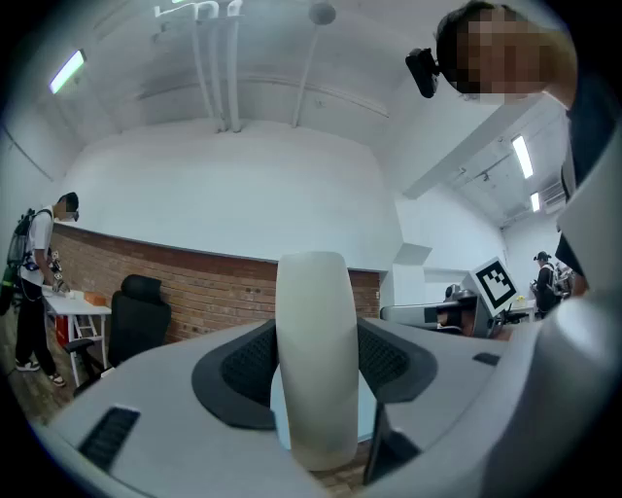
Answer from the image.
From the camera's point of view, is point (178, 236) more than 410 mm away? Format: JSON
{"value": true}

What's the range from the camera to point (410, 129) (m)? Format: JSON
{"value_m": 1.080}

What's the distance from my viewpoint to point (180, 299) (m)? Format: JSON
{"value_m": 0.865}

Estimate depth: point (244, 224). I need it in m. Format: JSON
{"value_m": 1.023}

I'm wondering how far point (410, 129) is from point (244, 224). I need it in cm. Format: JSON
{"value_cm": 181.6}

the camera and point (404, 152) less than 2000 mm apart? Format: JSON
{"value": true}

